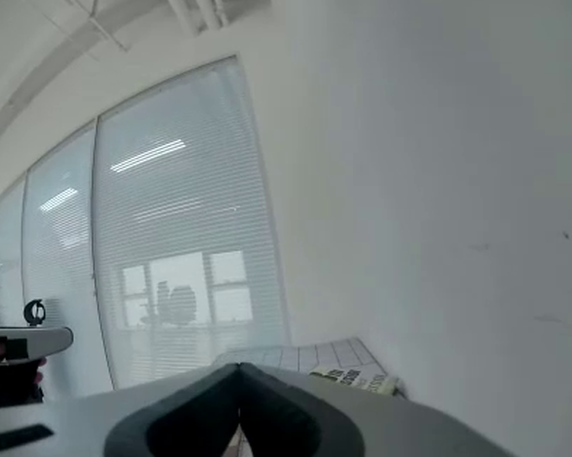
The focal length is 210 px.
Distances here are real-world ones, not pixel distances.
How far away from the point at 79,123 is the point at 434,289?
7.098 feet

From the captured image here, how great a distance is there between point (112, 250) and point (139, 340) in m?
0.529

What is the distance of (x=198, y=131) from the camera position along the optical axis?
3.334 ft

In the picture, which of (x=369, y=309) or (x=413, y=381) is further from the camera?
(x=369, y=309)

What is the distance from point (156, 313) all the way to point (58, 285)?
2.878 ft

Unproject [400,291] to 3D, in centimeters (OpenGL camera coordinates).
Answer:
(26.7, -13.5, -46.3)

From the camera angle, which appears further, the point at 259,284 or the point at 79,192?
the point at 79,192

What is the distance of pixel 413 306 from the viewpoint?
1.333 feet

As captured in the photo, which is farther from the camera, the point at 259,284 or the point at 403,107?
the point at 259,284

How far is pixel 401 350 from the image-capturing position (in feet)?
1.459

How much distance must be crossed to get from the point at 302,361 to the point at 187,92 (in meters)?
1.475

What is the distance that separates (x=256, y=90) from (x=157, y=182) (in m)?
0.698

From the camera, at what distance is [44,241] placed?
0.949 meters

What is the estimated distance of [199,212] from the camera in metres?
0.938

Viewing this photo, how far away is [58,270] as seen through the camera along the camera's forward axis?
0.905 m

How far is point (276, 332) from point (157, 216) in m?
0.802

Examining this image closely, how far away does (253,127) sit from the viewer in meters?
1.003

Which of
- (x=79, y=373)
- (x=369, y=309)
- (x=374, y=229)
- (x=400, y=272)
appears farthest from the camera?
(x=79, y=373)

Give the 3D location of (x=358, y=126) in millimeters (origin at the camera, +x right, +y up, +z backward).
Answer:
(199, 276, -565)

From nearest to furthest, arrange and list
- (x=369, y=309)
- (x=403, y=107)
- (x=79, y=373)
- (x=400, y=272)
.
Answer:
(x=403, y=107) → (x=400, y=272) → (x=369, y=309) → (x=79, y=373)

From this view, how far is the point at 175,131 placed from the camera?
1025mm

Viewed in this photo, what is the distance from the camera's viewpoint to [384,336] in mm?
550

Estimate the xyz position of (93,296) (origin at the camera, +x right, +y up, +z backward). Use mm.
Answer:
(-1091, -367, -864)
